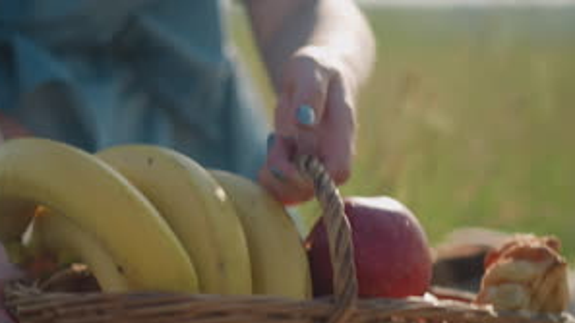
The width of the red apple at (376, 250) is 8.0 cm.
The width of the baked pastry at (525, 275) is 5.4 cm.
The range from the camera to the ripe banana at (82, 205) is 83.2 cm.
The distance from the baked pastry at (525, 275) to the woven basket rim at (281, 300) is 17.6 cm.
